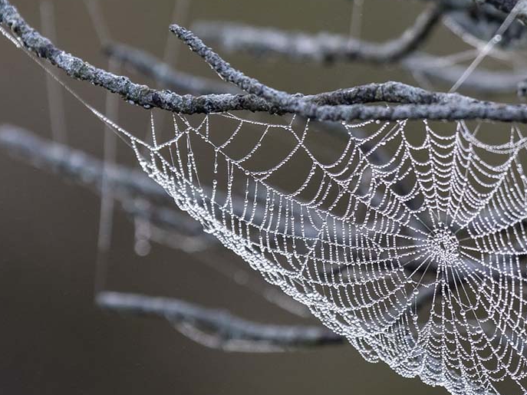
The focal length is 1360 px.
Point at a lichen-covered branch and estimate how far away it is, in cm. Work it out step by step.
Location: (219, 324)
Edges: (96, 298), (339, 344)
Apparent size = √((339 − 96)² + (344 − 298)²) = 247 px
True size ≈ 9.2 cm
Depth = focal length × true size / apparent size = 1360 × 9.2 / 247 = 50.7 cm
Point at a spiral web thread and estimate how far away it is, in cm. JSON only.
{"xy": [468, 264], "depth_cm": 47.1}
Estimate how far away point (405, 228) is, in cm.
50.4
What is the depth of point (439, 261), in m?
0.482
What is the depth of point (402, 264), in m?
0.479
